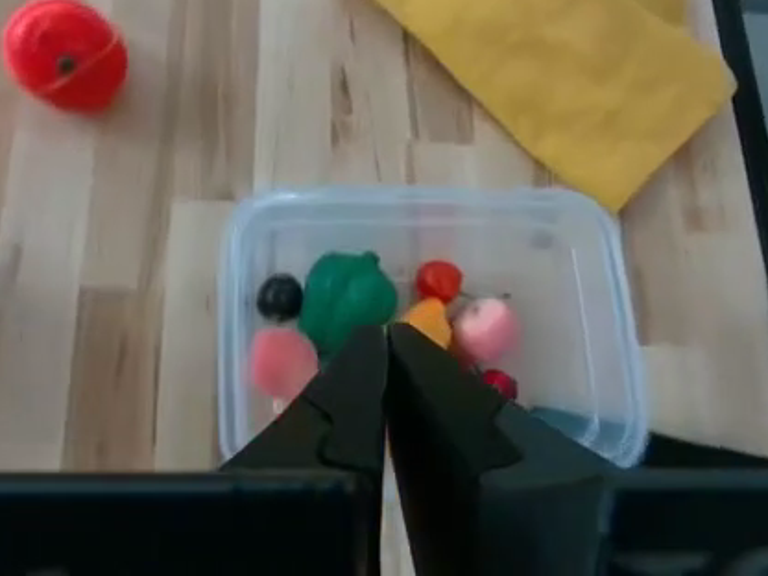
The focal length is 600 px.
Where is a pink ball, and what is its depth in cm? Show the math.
Position in the image: (486, 325)
Endpoints: (465, 308), (507, 350)
Apparent size = sqrt((507 - 465)**2 + (350 - 308)**2) = 59 px
Actual size ~ 2.9 cm
Depth = focal length * actual size / apparent size = 600 * 2.9 / 59 = 29.5 cm
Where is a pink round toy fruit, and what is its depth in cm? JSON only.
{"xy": [285, 360], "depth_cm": 26.4}
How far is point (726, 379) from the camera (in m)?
0.344
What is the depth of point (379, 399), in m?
0.074
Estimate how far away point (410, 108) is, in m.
0.364
